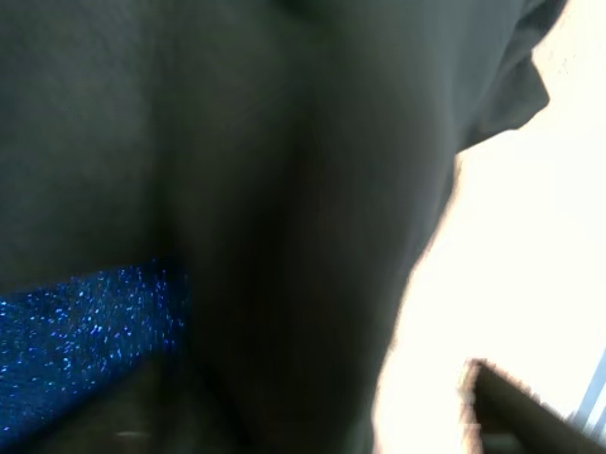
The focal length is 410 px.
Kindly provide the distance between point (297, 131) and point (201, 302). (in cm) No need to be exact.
4
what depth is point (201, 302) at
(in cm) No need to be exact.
10
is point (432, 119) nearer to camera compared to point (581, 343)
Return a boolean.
True
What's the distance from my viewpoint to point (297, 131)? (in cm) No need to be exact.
9
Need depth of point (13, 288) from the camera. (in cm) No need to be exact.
8
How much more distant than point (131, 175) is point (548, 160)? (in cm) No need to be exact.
12
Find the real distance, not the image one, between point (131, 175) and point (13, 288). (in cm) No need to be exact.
3
